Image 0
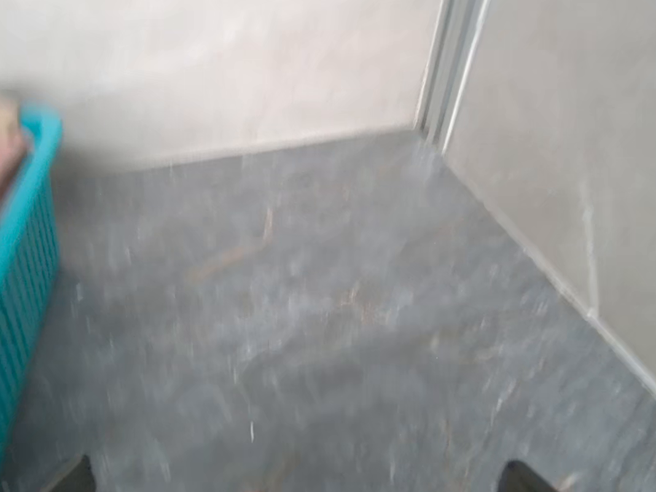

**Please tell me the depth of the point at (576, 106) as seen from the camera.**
Approximately 37.0 centimetres

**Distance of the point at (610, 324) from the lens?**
Approximately 37.0 centimetres

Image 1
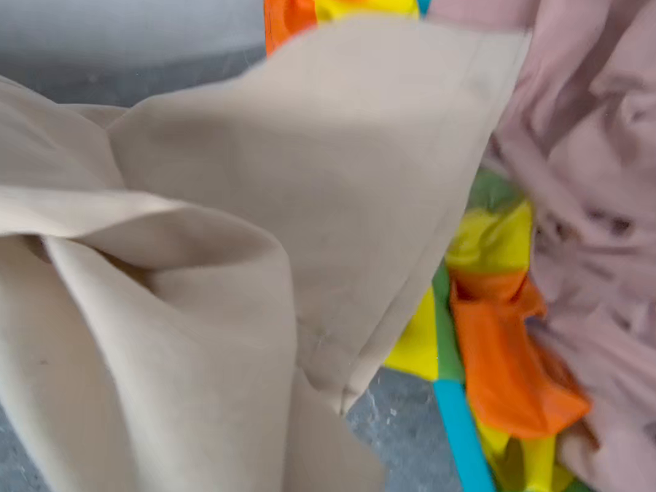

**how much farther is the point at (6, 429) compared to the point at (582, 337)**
Approximately 8.0 centimetres

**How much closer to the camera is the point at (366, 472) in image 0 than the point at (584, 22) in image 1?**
4.5 centimetres

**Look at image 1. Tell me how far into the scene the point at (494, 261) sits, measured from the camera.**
Approximately 26.8 centimetres

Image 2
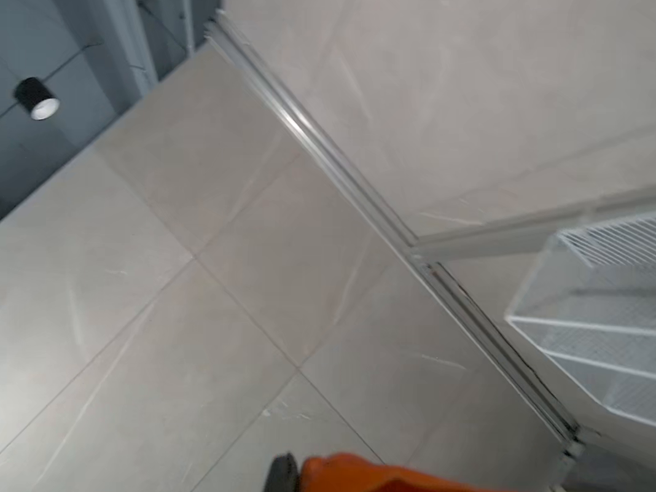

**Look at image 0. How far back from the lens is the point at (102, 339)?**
Approximately 28.1 centimetres

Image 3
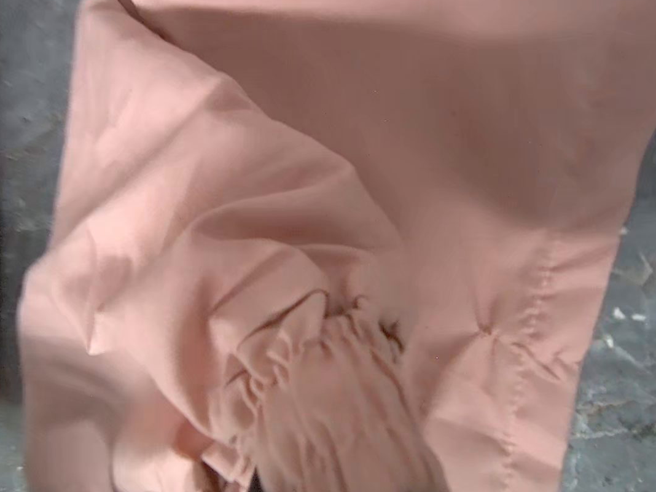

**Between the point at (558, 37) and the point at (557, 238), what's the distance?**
Approximately 6.7 centimetres

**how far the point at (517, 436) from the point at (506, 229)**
Approximately 7.5 centimetres

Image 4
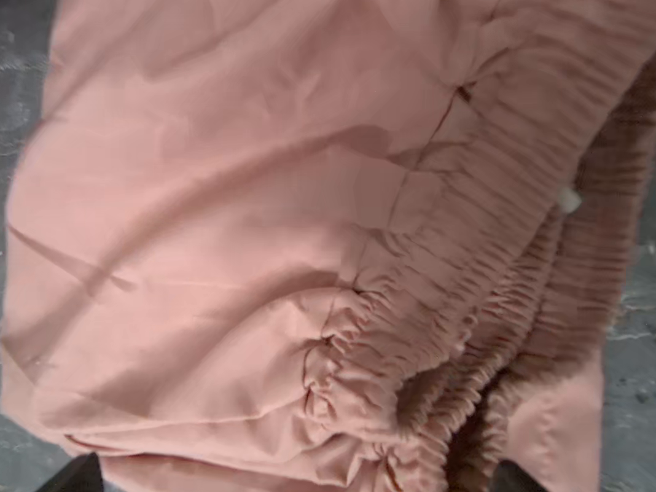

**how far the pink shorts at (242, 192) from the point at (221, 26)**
Approximately 6.0 centimetres

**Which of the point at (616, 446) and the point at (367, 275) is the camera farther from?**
The point at (616, 446)

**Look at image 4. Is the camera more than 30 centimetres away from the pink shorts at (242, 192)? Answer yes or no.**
No

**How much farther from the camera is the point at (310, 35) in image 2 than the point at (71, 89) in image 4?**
36.6 centimetres

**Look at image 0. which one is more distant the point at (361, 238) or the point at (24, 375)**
The point at (361, 238)

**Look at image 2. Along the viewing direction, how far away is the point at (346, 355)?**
Approximately 72.2 centimetres

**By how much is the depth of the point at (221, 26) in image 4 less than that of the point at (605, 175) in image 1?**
11.1 centimetres

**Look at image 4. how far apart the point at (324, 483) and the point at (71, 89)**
Approximately 18.1 centimetres

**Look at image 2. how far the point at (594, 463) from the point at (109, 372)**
Approximately 78.1 centimetres

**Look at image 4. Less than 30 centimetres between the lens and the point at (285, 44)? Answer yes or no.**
Yes

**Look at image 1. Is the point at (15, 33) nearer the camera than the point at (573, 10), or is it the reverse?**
The point at (573, 10)

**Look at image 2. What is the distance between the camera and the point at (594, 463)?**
Approximately 70.0 centimetres

